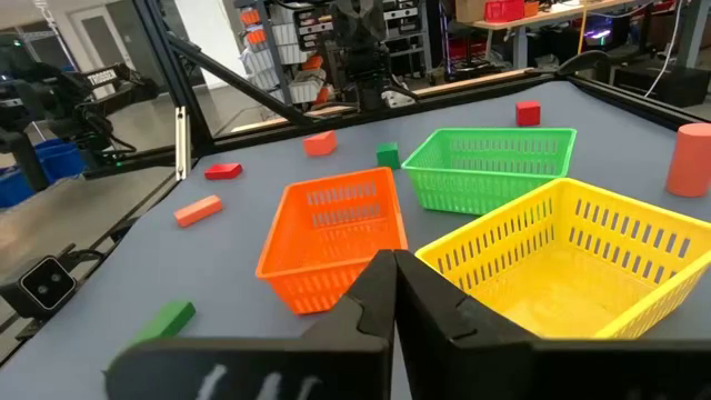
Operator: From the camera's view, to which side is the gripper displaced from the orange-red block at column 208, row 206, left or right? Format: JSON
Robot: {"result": "right"}
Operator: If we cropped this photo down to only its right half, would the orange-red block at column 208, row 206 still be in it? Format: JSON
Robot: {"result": "no"}
